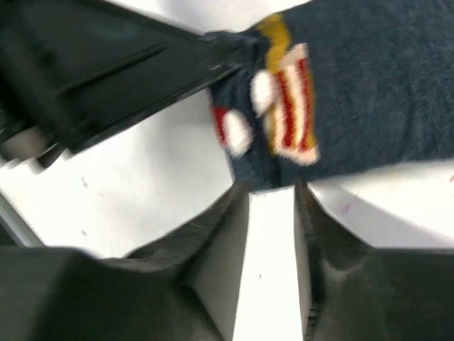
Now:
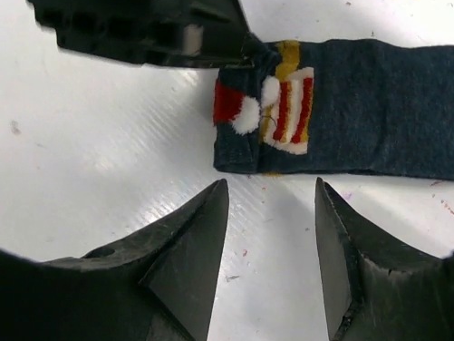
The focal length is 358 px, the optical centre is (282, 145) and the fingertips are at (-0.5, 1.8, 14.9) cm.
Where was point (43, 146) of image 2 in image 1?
[104, 194]
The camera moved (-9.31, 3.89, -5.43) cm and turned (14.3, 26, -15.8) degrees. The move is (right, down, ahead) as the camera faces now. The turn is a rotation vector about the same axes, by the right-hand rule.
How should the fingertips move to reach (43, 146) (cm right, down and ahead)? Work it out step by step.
In image 1: (104, 194)
Lens distortion: small
Corrected for the turn = (104, 194) rotated by (-14.3, -26, 15.8) degrees = (-238, 227)
Shift in x = -238 - 43 = -281 px
Pixels from centre = -238 - 282 = -520 px
Depth = (focal length * move right - pixels from centre * move ahead) / shift = (358 * (-9.31) - (-520) * (-5.43)) / (-281) = (-3332.98 - 2823.6) / (-281) = -6156.58 / (-281) = 21.9 cm
Right of the camera: about -14.8 cm
Down from the camera: about 0.0 cm
Offset = (right, down, depth) - fingertips = (-14.8, 0.0, 21.9) - (-0.5, 1.8, 14.9) = (-14.3, -1.8, 7.0) cm
Between the fingers? no
